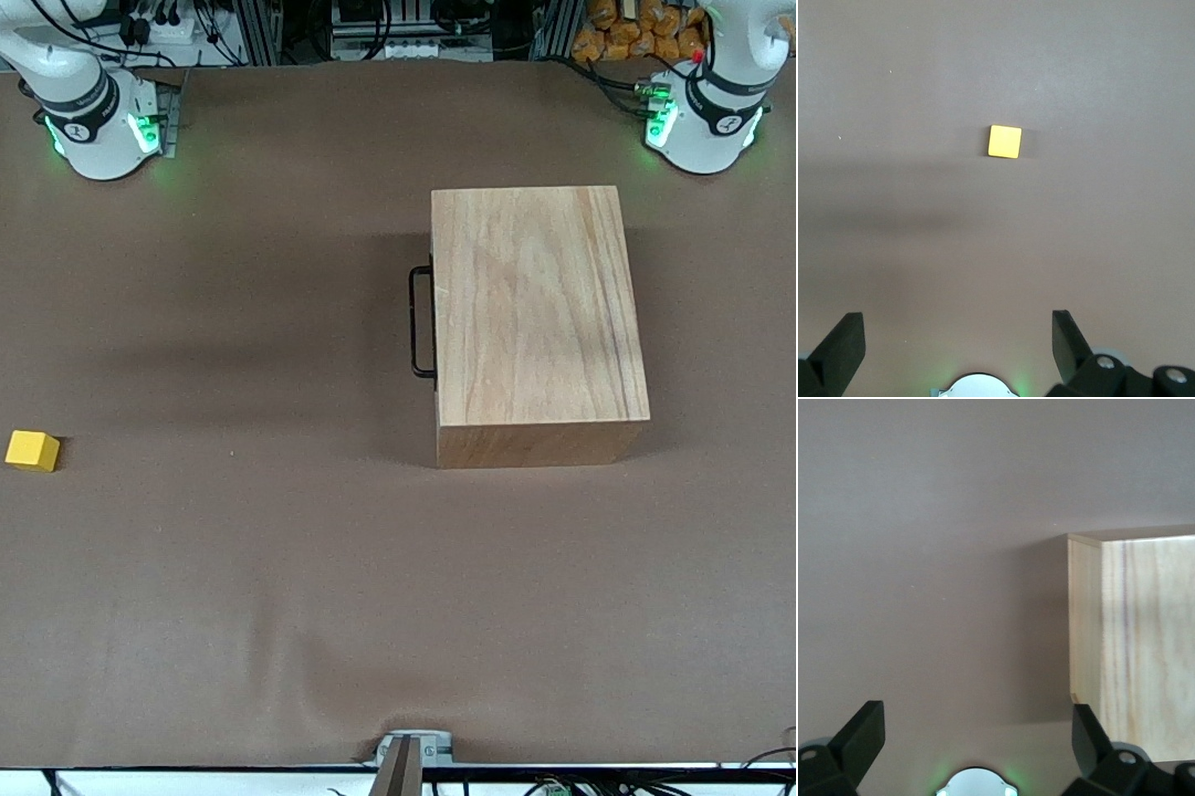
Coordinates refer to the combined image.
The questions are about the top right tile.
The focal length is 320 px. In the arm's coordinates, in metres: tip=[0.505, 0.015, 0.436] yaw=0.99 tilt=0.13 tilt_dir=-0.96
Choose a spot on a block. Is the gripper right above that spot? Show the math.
Block: pixel (1004, 141)
Where the gripper would land: (982, 175)
Offset right in the image: about 0.037 m
Offset up in the image: about 0.064 m
Image right, in the arm's axes = (cos(yaw), sin(yaw)) = (cos(0.99), sin(0.99)) = (0.549, 0.836)
Image up, in the arm's axes = (-sin(yaw), cos(yaw)) = (-0.836, 0.549)
Move = offset right * image right + offset up * image up = 0.037 * (0.549, 0.836) + 0.064 * (-0.836, 0.549) = (-0.033, 0.066) m
Goal = tip + move = (0.505, 0.015) + (-0.033, 0.066) = (0.472, 0.081) m
Length of the move = sqrt((-0.033)^2 + 0.066^2) = 0.074 m
Lined up (within 0.02 m)? 0.074 >= 0.02, so no
